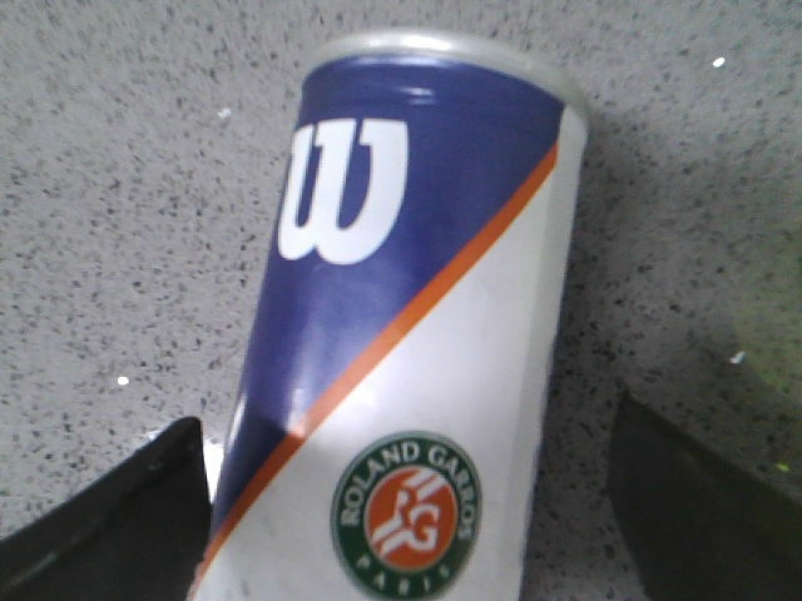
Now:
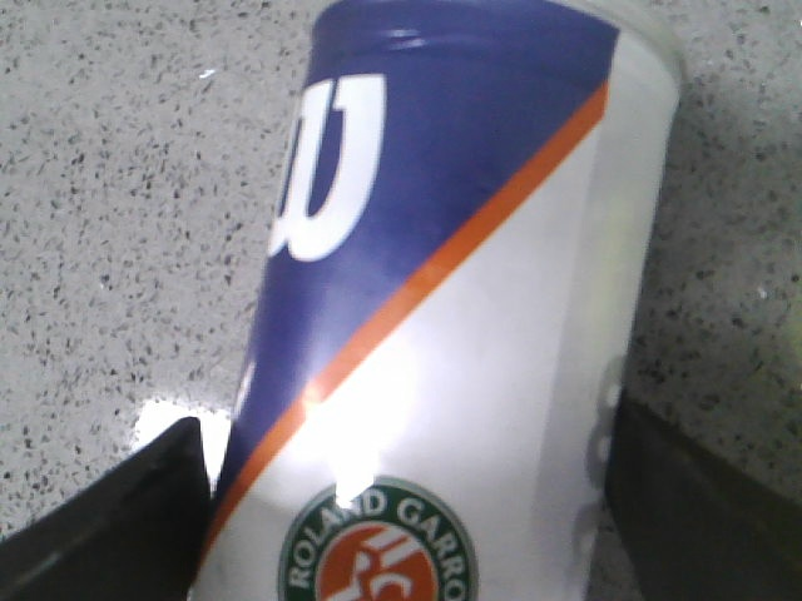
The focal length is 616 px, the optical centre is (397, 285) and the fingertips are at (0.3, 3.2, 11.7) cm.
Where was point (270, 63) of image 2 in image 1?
[277, 103]
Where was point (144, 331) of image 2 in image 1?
[170, 328]
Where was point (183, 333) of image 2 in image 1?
[204, 329]
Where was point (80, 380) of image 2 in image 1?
[114, 371]
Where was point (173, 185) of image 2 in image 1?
[196, 205]
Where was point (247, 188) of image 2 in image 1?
[259, 206]
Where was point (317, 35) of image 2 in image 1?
[318, 80]
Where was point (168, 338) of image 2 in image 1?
[191, 334]
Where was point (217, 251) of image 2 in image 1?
[233, 258]
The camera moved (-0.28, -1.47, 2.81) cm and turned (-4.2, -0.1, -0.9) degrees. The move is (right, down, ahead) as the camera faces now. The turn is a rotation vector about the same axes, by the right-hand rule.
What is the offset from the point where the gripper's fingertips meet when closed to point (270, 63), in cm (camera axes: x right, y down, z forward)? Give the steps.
Same point in image 1: (277, 103)
Lens distortion: small, but there's too little parallax to triangulate reliably
Depth by eye ≈ 17.5 cm
Right of the camera = (x - centre x) * depth / focal length = (270 - 397) * 17.5 / 616 = -3.6 cm
Down from the camera = (y - centre y) * depth / focal length = (63 - 285) * 17.5 / 616 = -6.3 cm
Offset = (right, down, depth) - fingertips = (-3.6, -6.3, 17.5) - (0.3, 3.2, 11.7) = (-3.9, -9.5, 5.8) cm
Is that point where the fingertips would close? no
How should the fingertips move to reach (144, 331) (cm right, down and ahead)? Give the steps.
Same point in image 1: (170, 328)
Lens distortion: small
Corrected for the turn = (170, 328) rotated by (4.2, 0.1, 0.9) degrees = (171, 279)
Shift in y = 279 - 331 = -52 px
Pixels from centre = 279 - 285 = -6 px
Depth = (focal length * move down - pixels from centre * move ahead) / shift = (616 * (-1.47) - (-6) * 2.81) / (-52) = (-905.52 - (-16.86)) / (-52) = -888.66 / (-52) = 17.1 cm
Right of the camera = (x - centre x) * depth / focal length = (144 - 397) * 17.1 / 616 = -7.0 cm
Down from the camera = (y - centre y) * depth / focal length = (331 - 285) * 17.1 / 616 = 1.3 cm
Offset = (right, down, depth) - fingertips = (-7.0, 1.3, 17.1) - (0.3, 3.2, 11.7) = (-7.3, -1.9, 5.4) cm
Is that point where the fingertips would close? no
